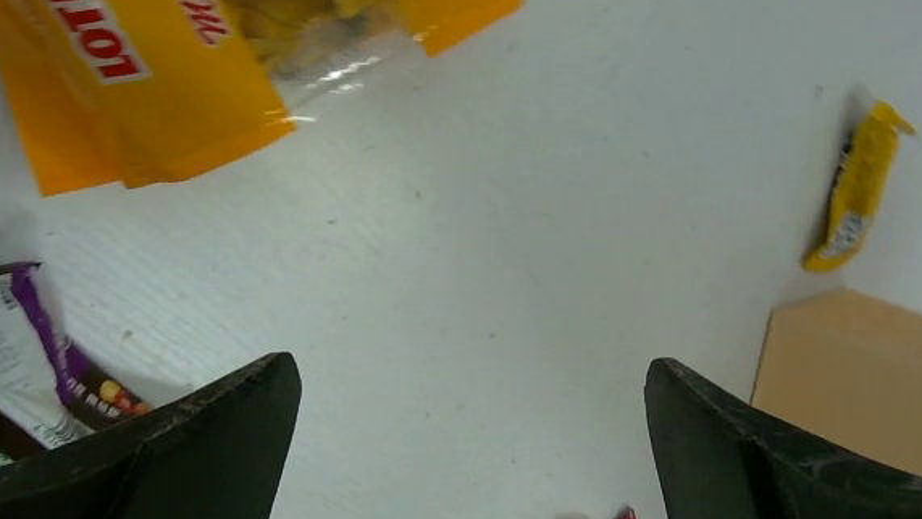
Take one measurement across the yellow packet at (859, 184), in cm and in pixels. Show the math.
Actual size ≈ 12.9 cm
Endpoints: (819, 272), (894, 109)
Size in the image = √((894 − 819)² + (272 − 109)²) = 179 px
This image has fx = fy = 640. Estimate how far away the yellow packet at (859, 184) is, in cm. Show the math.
Depth = focal length × actual size / size in the image = 640 × 12.9 / 179 = 46.1 cm
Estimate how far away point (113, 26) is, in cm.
16.0
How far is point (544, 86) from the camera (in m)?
0.315
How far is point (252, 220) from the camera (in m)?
0.261
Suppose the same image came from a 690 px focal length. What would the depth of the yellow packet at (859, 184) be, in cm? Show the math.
Depth = focal length × actual size / size in the image = 690 × 12.9 / 179 = 49.7 cm
